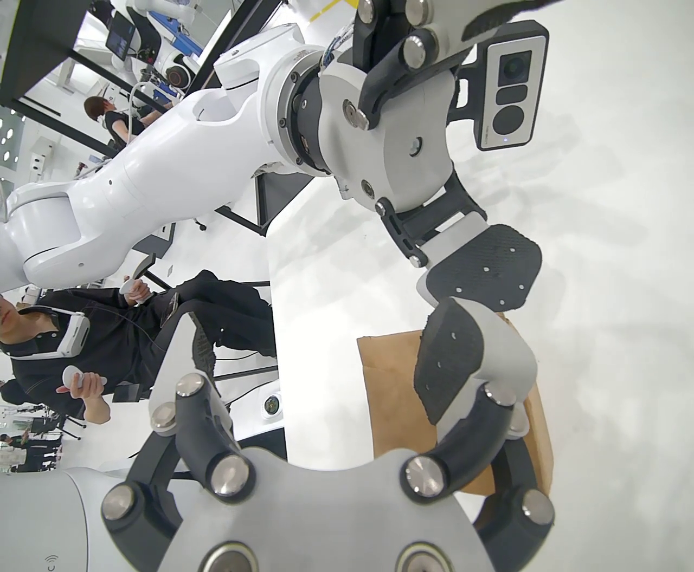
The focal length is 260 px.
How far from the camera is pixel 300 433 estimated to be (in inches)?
11.51

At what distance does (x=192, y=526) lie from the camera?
52 millimetres

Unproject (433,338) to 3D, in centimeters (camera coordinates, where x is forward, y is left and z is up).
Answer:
(9.4, -3.4, -2.0)

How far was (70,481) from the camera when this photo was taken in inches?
12.61

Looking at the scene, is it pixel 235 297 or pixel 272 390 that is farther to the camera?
pixel 235 297

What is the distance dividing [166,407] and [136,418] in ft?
8.067

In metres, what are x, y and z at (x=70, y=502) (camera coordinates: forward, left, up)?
(0.298, 0.342, -0.279)

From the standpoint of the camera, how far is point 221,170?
0.215 m

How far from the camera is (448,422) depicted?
76 mm

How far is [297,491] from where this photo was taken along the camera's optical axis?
0.058 meters

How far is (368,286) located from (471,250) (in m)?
0.160

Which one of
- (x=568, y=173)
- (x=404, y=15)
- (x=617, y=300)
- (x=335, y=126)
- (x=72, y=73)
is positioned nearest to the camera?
(x=404, y=15)

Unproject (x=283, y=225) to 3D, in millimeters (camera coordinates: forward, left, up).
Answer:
(447, 97, 98)

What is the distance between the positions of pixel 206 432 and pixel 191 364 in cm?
2.8

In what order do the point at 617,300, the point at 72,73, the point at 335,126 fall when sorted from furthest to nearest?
1. the point at 72,73
2. the point at 617,300
3. the point at 335,126

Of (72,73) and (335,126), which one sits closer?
(335,126)

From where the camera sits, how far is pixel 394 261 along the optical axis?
280 mm

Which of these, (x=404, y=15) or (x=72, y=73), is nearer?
(x=404, y=15)

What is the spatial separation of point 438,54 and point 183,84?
2443mm

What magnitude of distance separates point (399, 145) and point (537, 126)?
20.3 centimetres

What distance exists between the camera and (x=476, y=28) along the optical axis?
6.4 centimetres

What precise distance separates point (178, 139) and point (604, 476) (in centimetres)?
36.8

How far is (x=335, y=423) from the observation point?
26.8cm
